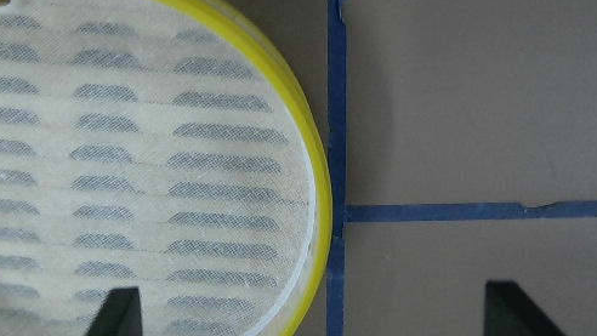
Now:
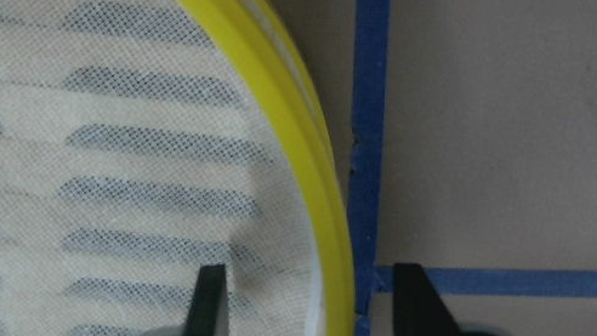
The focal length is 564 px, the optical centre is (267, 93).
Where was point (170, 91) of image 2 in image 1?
[230, 104]
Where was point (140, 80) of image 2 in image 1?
[214, 98]
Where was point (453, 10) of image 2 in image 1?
[381, 54]
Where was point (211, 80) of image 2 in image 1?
[253, 97]
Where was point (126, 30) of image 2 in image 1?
[208, 72]
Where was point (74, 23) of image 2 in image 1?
[180, 69]
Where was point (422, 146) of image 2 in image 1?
[369, 132]
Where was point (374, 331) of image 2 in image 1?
[347, 247]
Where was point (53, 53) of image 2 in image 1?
[168, 85]
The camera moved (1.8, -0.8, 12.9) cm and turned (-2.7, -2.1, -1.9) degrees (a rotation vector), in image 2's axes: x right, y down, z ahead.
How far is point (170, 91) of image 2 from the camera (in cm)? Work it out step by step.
Match in image 1: (230, 104)
Lens distortion: small
Without the rotation = (230, 104) rotated by (2.7, 2.1, 1.9) degrees = (251, 77)
Disparity in x = 251 − 170 = 81 px
Pixels from centre = 251 − 267 = -16 px
Depth = (focal length × move right − pixels from centre × move ahead) / disparity = (564 × 1.8 − (-16) × 12.9) / 81 = (1015.2 − (-206.4)) / 81 = 1221.6 / 81 = 15.1 cm
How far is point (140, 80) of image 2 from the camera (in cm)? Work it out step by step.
Match in image 1: (214, 98)
Lens distortion: small
Without the rotation = (214, 98) rotated by (2.7, 2.1, 1.9) degrees = (235, 70)
Disparity in x = 235 − 140 = 95 px
Pixels from centre = 235 − 267 = -32 px
Depth = (focal length × move right − pixels from centre × move ahead) / disparity = (564 × 1.8 − (-32) × 12.9) / 95 = (1015.2 − (-412.8)) / 95 = 1428 / 95 = 15.0 cm
